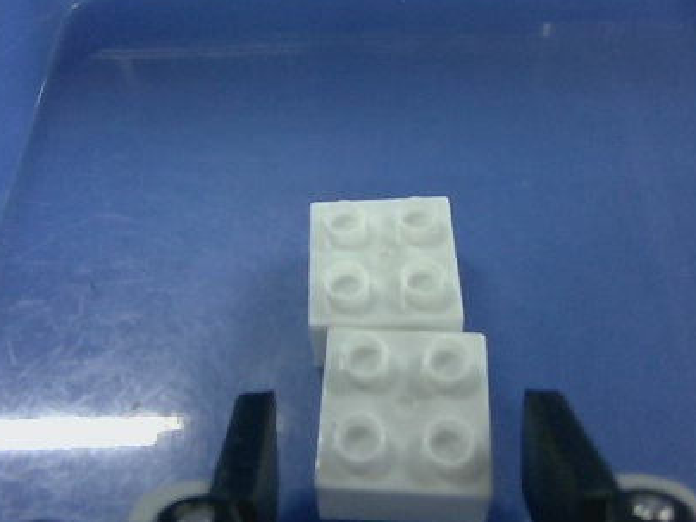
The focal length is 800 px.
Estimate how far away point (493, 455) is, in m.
0.167
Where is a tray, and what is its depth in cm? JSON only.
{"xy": [624, 54], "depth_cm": 24.2}
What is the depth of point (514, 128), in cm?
22.4
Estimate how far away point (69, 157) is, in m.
0.225
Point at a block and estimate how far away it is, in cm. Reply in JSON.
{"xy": [402, 440], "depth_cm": 14.6}
